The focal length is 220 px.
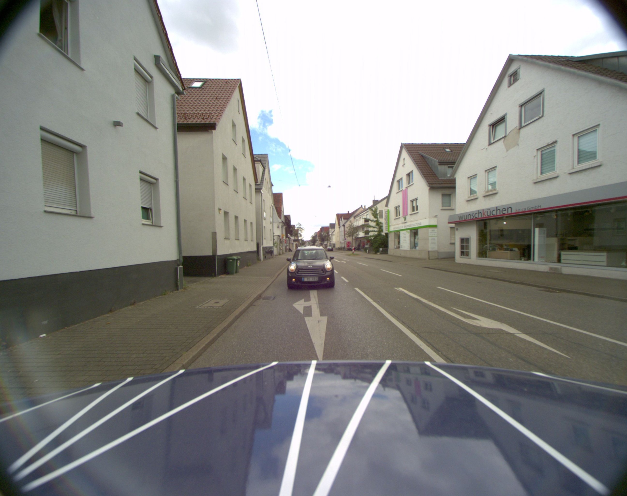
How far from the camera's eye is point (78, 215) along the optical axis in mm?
4414

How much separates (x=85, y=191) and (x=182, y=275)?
155 inches

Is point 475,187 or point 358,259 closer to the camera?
point 475,187

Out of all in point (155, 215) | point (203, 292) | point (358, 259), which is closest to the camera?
point (155, 215)

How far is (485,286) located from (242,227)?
13.5m

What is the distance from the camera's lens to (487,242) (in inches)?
569

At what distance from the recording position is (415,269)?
45.2ft

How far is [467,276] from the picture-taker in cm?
1119

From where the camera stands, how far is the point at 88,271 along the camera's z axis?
14.6 ft

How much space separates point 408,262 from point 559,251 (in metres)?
8.60

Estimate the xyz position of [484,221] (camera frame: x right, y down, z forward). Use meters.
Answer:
(11.11, -1.88, 14.38)

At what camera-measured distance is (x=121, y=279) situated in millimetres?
5231

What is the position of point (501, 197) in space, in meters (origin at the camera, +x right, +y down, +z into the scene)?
(10.82, -3.03, 12.77)

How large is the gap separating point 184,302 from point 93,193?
11.2ft

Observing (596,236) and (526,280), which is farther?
(596,236)

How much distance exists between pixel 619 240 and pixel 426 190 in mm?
11736

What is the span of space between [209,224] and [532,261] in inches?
633

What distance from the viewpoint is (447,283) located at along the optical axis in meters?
9.01

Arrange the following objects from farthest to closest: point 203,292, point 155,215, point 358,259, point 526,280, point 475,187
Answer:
1. point 358,259
2. point 475,187
3. point 526,280
4. point 203,292
5. point 155,215

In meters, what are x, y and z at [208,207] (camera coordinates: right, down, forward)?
(-5.03, -2.03, 10.44)

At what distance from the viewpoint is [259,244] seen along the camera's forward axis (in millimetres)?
22166

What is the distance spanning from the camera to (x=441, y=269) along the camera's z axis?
1360 centimetres

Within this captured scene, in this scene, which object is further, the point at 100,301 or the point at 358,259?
the point at 358,259
